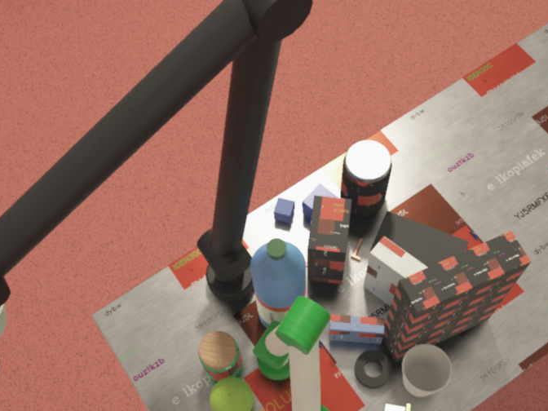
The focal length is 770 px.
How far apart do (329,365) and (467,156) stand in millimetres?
507

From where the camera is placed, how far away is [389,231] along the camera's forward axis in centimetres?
146.1

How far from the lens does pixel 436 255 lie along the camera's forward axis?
56.56 inches

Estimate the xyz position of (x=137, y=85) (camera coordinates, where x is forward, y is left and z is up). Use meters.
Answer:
(0.838, 0.149, 0.132)

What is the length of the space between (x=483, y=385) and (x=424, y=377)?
10.1cm

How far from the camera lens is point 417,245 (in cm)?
144.6

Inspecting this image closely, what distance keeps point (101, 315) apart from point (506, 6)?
1.977m

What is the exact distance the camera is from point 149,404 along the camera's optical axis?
1.358 metres

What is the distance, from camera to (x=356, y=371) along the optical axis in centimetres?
135.2

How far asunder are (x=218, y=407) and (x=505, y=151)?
0.755 metres

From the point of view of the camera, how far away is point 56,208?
0.858m

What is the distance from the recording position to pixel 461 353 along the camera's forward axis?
4.524ft

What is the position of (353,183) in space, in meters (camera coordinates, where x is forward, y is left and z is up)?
(1.386, -0.142, 0.039)

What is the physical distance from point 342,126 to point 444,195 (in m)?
1.097

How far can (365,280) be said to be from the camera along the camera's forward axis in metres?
1.405

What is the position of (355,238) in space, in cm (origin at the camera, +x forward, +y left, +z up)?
(147.9, -15.5, -6.3)

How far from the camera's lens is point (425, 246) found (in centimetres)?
144.5

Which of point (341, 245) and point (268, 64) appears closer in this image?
point (268, 64)

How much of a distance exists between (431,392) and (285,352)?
252 mm
